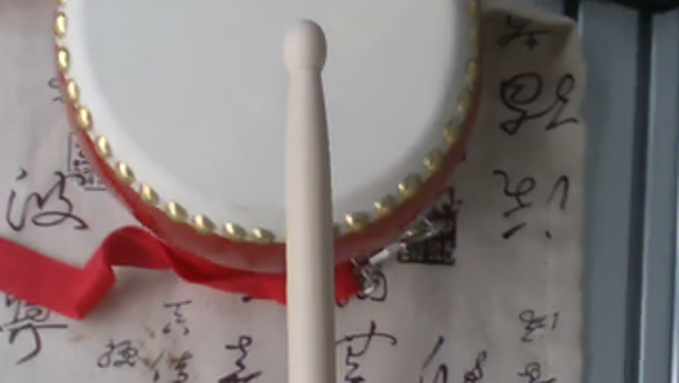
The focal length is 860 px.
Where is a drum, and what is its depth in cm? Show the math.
Position in the image: (170, 29)
Endpoints: (71, 118), (472, 118)
Apparent size = 472 - 71 = 401 px
Actual size ≈ 15.5 cm
Depth = focal length · actual size / apparent size = 860 · 15.5 / 401 = 33.2 cm
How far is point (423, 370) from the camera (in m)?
0.437
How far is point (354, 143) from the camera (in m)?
0.326
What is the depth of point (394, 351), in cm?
43.6
